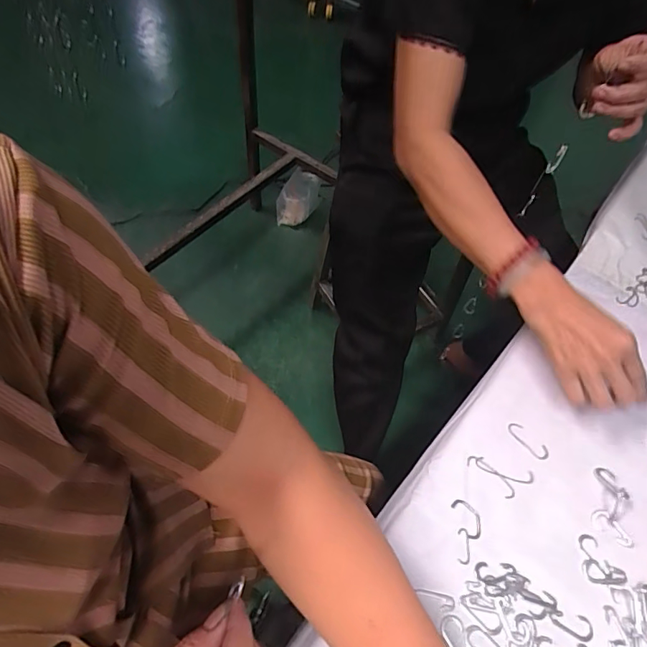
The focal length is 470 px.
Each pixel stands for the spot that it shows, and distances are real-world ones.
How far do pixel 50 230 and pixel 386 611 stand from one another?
28.0 centimetres

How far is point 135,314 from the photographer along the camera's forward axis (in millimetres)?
229

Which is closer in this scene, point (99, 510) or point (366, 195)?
point (99, 510)

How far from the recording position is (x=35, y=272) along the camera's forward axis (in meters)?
0.187

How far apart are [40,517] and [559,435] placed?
453 millimetres

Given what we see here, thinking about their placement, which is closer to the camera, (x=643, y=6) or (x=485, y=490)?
(x=485, y=490)

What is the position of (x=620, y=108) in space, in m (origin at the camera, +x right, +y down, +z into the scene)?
(0.296, -0.214, 0.465)

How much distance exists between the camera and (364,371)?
37.64 inches

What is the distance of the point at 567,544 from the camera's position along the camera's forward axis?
418mm

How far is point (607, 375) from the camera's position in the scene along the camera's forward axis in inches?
17.21

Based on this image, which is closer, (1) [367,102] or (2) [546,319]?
(2) [546,319]

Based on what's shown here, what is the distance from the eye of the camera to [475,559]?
0.405 m

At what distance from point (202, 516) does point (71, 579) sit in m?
0.214

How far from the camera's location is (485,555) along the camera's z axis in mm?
406

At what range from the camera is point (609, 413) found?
0.493 metres

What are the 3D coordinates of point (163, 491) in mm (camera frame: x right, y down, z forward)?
(-141, 148, 411)

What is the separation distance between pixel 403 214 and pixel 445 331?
633mm

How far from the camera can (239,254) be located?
61.91 inches

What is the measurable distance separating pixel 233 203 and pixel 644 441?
1072mm

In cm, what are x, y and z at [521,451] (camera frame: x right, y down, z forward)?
(19.6, 12.7, 46.3)

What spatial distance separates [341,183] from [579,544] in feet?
2.083

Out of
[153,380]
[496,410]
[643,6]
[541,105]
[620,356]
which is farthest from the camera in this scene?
[541,105]

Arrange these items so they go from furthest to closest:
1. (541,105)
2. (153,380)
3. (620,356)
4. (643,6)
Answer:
1. (541,105)
2. (643,6)
3. (620,356)
4. (153,380)
